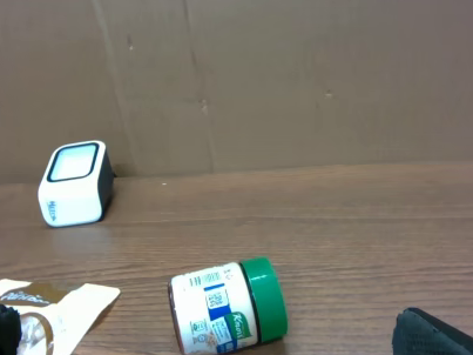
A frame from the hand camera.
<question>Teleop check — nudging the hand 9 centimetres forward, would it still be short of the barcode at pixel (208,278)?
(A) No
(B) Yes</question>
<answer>(B) Yes</answer>
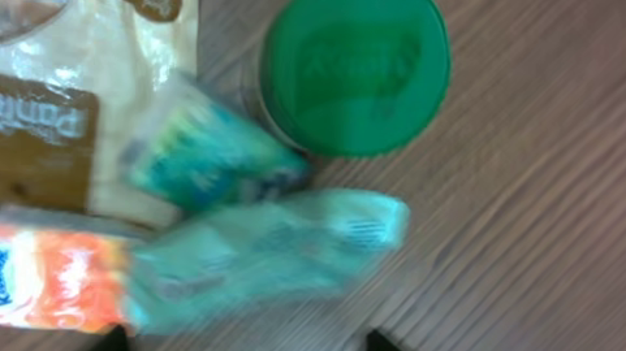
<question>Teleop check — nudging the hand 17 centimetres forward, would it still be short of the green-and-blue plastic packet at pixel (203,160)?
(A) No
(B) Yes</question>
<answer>(A) No</answer>
